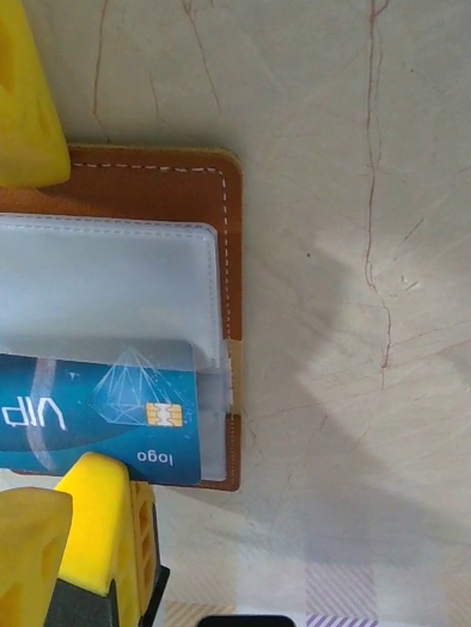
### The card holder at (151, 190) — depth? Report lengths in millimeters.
94

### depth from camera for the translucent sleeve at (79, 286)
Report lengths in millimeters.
112

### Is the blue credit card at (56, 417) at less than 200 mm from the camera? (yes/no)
Yes

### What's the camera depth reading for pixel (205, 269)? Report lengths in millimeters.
105

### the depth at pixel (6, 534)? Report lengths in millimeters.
72

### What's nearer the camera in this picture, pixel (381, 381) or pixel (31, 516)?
pixel (31, 516)

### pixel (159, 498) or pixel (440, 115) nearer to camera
pixel (440, 115)

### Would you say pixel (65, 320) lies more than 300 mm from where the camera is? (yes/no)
No

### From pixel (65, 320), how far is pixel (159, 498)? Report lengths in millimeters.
164

